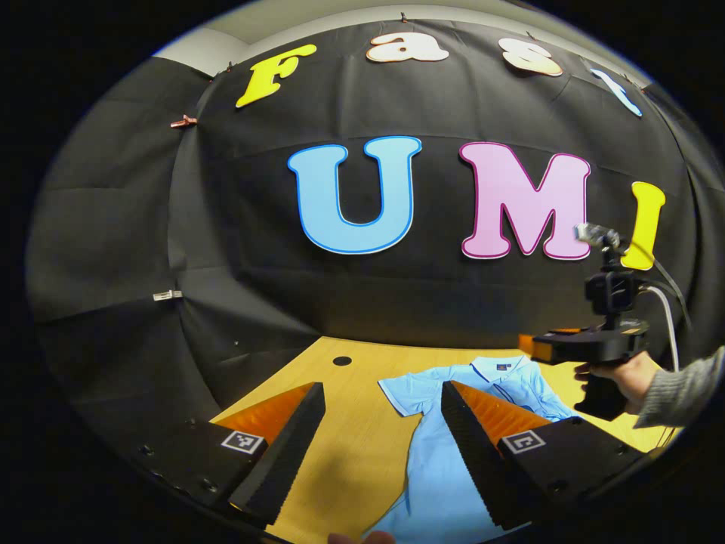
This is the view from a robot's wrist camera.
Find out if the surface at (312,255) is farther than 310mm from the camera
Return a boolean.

true

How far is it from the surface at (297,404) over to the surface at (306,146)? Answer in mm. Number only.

653

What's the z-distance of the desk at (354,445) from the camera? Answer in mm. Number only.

325

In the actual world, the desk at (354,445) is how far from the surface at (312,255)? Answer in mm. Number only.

533

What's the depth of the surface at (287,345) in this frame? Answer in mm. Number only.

826

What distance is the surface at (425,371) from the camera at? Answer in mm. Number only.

580

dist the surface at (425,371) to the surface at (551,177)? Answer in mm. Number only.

658

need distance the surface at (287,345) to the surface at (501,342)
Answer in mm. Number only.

727

